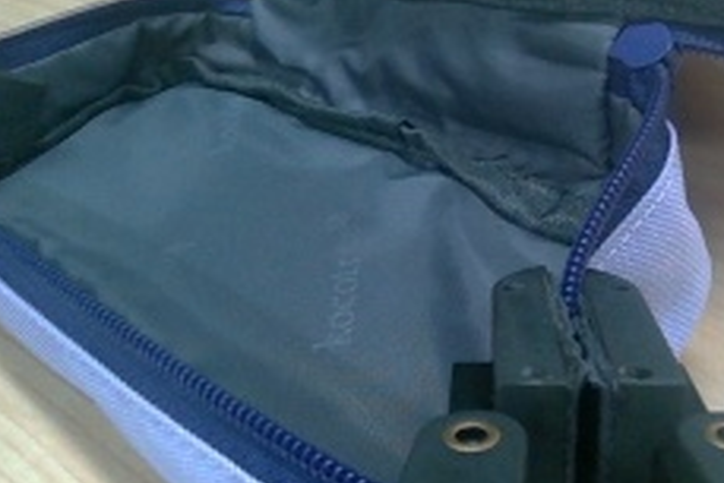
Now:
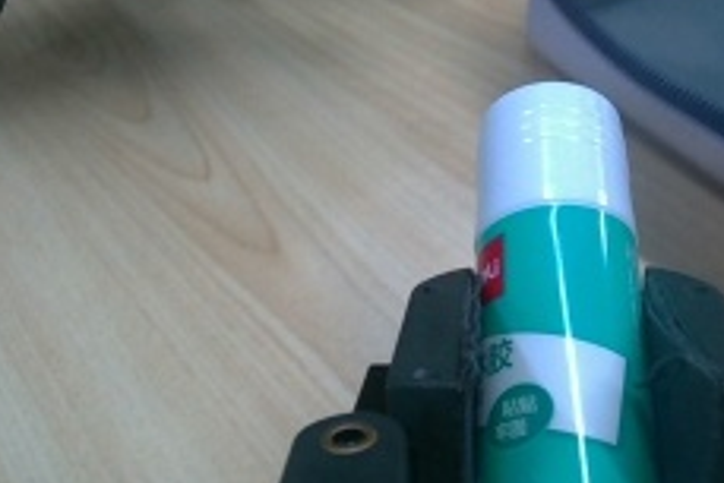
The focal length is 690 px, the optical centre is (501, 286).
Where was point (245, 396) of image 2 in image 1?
out of view
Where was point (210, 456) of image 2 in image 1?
out of view
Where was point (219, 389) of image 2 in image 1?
out of view
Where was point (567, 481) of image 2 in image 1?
out of view
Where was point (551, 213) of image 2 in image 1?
out of view
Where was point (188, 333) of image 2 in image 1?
out of view
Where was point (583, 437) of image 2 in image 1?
out of view
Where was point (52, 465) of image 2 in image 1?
out of view
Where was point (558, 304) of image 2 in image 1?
out of view
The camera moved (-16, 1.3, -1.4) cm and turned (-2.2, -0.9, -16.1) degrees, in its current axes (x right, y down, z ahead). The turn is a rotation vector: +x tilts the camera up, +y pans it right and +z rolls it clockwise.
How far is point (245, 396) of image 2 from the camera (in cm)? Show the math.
Match in image 1: out of view, so can't triangulate
Depth ≈ 16.0 cm
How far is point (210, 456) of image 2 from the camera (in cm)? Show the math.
Match in image 1: out of view, so can't triangulate
Depth ≈ 15.2 cm
